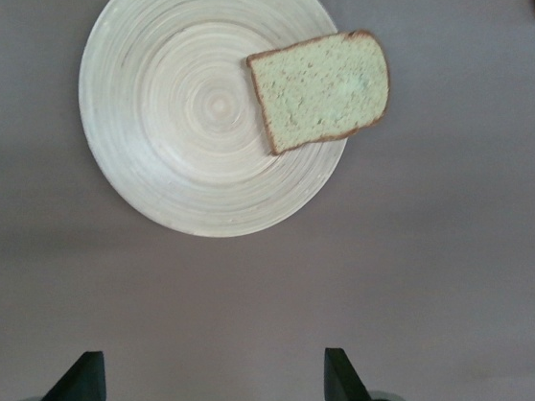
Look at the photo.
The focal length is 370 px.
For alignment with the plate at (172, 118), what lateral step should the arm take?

It's 6.9 centimetres to the left.

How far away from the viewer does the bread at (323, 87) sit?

Its depth is about 41.1 centimetres.

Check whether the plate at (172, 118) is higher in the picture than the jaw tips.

Yes.

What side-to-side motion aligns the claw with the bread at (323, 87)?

Approximately 10.3 centimetres to the right.

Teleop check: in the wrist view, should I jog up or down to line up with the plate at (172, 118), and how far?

Target offset 15.2 centimetres up.

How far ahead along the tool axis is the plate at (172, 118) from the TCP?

Approx. 28.4 centimetres.

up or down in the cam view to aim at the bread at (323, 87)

Go up to aim at the bread at (323, 87).

